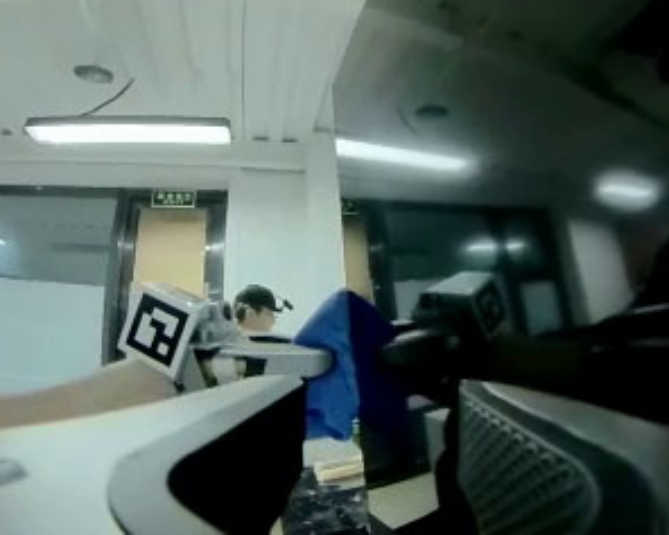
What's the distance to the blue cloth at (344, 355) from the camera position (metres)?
around 0.31 m
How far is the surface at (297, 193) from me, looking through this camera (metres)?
around 2.70 m
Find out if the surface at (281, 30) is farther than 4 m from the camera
no
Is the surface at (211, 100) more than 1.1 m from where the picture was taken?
yes
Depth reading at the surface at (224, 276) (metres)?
around 2.49 m
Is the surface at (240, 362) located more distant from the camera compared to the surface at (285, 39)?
no
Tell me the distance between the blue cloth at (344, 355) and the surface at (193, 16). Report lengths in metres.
around 1.88 m
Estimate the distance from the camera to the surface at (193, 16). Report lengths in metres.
around 1.42 m
